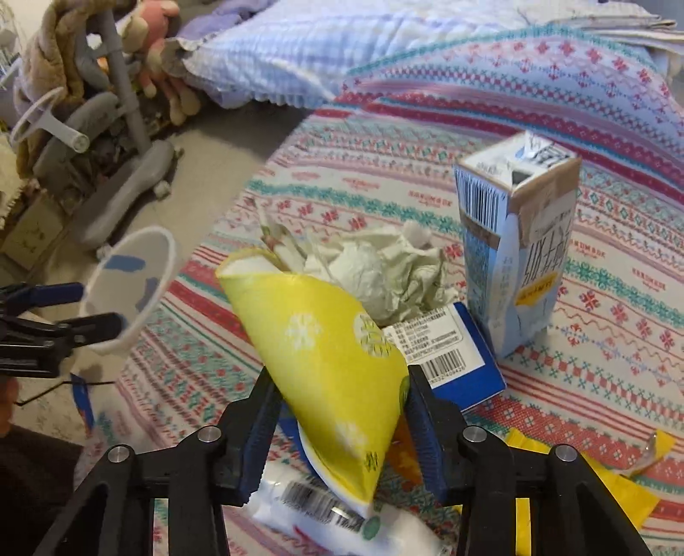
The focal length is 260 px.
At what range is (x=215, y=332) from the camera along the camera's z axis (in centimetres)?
21.8

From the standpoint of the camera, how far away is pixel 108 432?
186mm

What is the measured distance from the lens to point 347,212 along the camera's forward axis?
0.26 meters

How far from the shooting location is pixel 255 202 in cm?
30.8

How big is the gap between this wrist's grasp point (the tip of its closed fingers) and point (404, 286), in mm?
61

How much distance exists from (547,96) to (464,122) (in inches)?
3.89

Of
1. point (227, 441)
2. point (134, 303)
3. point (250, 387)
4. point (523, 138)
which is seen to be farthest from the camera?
point (134, 303)

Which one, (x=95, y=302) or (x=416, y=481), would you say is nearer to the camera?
(x=416, y=481)

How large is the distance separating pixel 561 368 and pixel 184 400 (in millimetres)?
260

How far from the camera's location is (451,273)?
199 millimetres

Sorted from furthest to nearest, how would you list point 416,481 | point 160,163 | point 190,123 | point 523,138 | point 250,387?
point 190,123 > point 160,163 > point 250,387 > point 416,481 > point 523,138

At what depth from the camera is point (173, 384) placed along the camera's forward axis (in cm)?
20.0

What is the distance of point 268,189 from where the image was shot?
0.31 metres

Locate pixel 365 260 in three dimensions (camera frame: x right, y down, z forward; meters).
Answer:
(0.012, -0.012, 0.153)

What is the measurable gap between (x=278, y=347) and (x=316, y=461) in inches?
1.73

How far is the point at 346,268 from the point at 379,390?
72 millimetres

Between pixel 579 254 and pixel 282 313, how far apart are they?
224 mm

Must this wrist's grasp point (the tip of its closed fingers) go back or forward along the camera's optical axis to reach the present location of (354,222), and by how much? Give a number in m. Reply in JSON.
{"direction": "forward", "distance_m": 0.120}

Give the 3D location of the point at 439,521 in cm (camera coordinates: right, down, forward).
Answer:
(5.2, 12.6, 11.6)

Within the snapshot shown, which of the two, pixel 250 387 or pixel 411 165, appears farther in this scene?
pixel 411 165

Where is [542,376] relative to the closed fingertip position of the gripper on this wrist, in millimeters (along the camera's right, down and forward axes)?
(120, 19, 15)

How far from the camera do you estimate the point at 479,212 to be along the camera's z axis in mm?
96

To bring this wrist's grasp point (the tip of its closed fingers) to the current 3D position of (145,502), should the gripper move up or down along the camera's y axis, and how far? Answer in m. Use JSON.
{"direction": "down", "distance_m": 0.024}

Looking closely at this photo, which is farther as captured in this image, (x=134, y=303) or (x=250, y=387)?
(x=134, y=303)

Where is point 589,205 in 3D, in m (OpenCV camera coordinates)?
(0.229, -0.073, 0.198)

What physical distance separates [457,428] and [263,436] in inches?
2.34

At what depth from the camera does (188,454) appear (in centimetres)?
6.2
